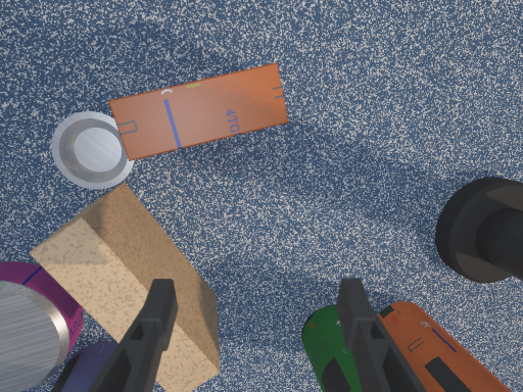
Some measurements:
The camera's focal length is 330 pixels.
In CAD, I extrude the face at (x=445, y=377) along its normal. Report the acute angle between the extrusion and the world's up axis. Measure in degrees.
about 90 deg
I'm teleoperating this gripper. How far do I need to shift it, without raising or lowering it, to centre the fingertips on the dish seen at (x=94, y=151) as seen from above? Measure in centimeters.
about 10 centimeters
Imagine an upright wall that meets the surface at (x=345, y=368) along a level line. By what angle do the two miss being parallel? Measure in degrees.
about 0 deg
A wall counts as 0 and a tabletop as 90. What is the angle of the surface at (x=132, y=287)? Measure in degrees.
about 89 deg
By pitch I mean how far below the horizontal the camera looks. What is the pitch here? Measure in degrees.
about 73 deg
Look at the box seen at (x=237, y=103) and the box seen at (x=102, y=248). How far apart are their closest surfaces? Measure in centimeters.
about 3 centimeters
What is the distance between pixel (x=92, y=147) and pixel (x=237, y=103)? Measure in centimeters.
about 11 centimeters
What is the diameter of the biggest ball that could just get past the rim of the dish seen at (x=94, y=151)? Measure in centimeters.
about 4 centimeters
